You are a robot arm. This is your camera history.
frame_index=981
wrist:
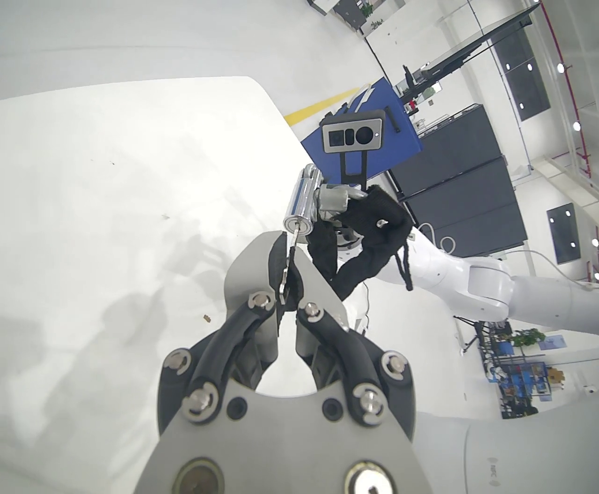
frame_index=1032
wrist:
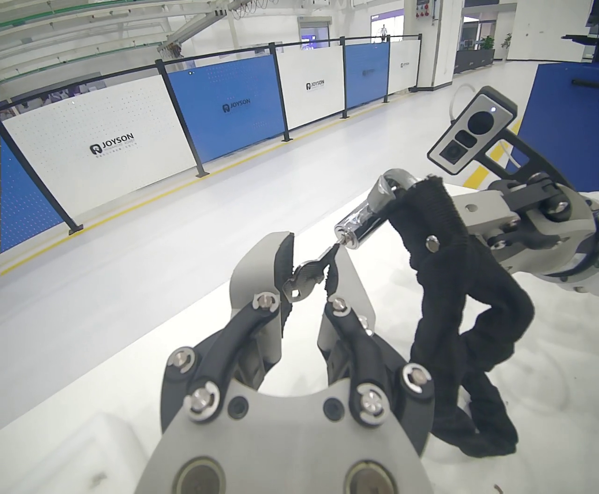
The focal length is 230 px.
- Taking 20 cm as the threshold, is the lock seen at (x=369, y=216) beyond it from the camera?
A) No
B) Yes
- A) No
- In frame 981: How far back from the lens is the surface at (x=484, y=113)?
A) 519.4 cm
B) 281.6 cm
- B) 281.6 cm
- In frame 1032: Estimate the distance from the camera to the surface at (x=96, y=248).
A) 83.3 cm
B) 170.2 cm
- B) 170.2 cm
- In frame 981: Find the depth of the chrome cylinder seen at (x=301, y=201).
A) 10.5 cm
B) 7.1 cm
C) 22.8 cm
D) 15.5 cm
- D) 15.5 cm
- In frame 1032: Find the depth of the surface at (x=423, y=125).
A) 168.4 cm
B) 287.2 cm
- B) 287.2 cm
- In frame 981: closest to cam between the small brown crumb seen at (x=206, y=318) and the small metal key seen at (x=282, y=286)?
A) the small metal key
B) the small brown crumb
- A) the small metal key
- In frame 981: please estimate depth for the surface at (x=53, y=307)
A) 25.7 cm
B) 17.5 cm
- B) 17.5 cm
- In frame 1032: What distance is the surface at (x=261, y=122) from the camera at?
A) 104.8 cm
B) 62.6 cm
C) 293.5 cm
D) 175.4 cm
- C) 293.5 cm
